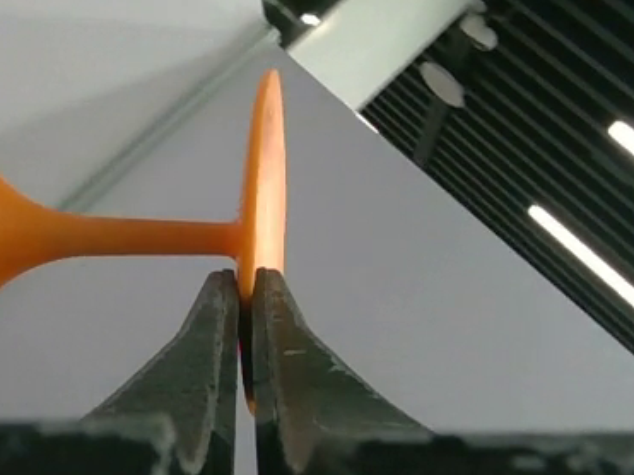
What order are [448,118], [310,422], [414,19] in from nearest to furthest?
1. [310,422]
2. [414,19]
3. [448,118]

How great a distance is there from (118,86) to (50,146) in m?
0.114

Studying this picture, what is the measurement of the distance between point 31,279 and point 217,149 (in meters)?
0.320

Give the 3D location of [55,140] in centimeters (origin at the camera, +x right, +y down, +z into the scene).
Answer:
(-32.7, -12.0, 89.1)

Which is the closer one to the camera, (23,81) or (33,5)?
(33,5)

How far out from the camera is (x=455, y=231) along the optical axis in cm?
101.4

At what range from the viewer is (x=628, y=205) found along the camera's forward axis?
2682 mm

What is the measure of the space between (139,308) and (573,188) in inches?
88.15

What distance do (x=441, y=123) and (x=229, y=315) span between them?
3212mm

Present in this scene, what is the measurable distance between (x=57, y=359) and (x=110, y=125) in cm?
32.4

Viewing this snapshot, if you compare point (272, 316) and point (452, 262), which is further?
point (452, 262)

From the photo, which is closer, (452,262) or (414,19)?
(452,262)

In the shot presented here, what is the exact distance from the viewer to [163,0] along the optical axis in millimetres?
851

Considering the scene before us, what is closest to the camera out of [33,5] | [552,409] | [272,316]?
[272,316]

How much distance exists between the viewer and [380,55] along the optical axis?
78.01 inches

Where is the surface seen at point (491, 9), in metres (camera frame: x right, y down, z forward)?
(0.585, -0.776, 2.507)

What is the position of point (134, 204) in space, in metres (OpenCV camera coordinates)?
(-0.261, -0.047, 1.028)

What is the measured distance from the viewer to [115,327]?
996mm

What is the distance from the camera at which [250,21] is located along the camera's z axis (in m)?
1.050

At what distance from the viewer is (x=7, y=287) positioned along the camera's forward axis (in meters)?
1.010

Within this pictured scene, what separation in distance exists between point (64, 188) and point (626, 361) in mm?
765

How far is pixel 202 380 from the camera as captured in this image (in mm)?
88

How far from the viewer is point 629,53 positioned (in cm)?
217.8
